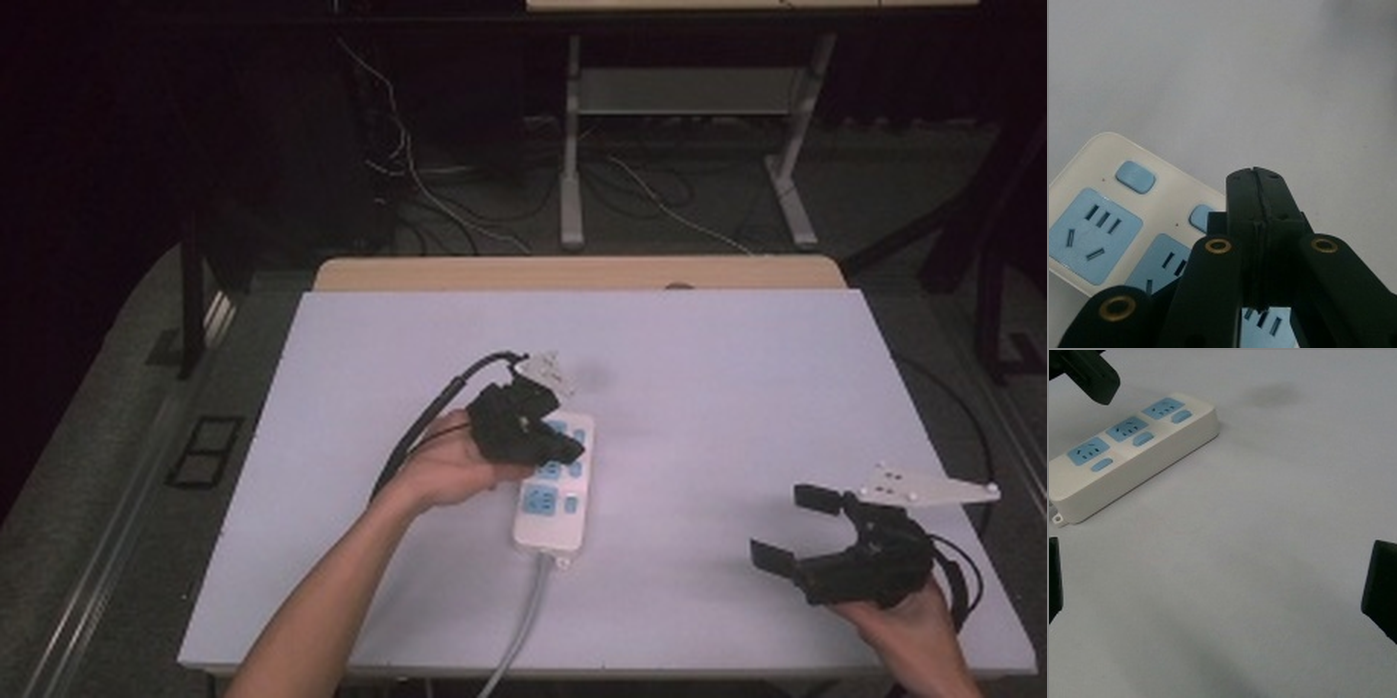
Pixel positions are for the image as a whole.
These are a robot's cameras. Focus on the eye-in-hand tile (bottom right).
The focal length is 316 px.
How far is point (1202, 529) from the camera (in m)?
0.226
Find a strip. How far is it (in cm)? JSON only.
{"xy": [1127, 459], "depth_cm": 26.0}
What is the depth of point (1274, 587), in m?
0.181
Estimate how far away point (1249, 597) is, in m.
0.181
